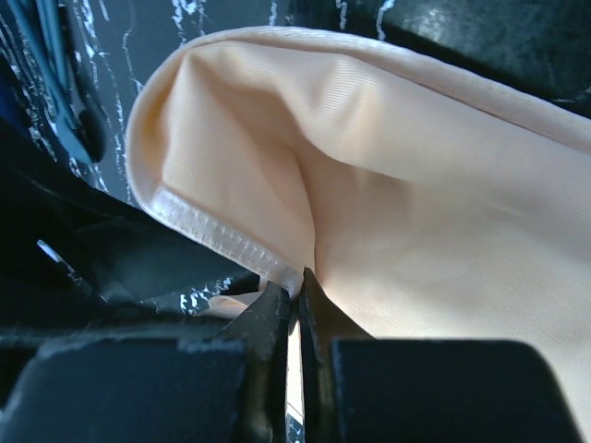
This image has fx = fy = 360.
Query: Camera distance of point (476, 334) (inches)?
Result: Looks like 4.9 in.
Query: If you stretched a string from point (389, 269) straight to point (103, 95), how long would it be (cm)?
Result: Just about 21.7 cm.
